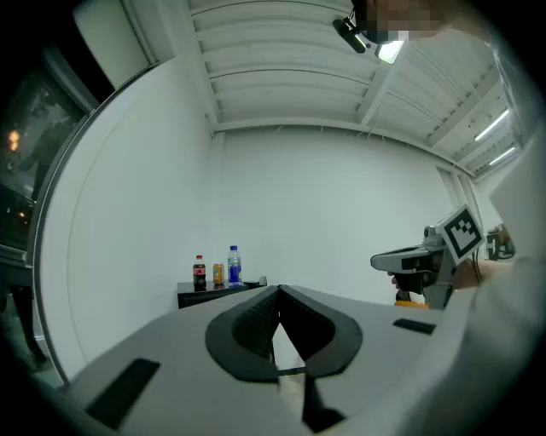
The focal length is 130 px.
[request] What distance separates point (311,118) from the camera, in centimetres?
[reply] 133cm
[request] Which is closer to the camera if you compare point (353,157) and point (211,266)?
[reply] point (211,266)
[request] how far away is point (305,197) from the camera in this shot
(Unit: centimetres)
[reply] 122cm
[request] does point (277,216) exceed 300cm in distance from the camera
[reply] no
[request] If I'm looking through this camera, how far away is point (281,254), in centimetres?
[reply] 107cm
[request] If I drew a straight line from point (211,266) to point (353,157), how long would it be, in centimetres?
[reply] 195cm
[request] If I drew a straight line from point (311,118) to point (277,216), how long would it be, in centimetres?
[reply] 131cm
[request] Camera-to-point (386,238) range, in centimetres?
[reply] 109cm
